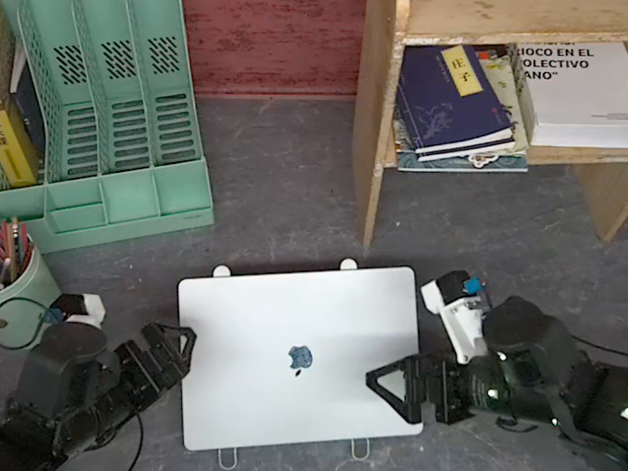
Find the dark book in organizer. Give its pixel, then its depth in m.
(25, 94), 1.015 m
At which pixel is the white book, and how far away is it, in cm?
(578, 94), 89.4 cm
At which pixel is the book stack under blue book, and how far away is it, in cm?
(515, 159), 86.3 cm
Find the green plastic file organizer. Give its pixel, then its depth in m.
(103, 65), 1.165 m
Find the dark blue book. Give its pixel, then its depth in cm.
(450, 107), 88.8 cm
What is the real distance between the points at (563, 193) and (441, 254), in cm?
25.5
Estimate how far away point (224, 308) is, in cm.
84.0
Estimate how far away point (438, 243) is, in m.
1.038
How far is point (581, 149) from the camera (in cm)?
88.0
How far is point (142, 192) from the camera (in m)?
1.023
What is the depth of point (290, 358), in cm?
83.0
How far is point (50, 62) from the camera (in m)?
1.135
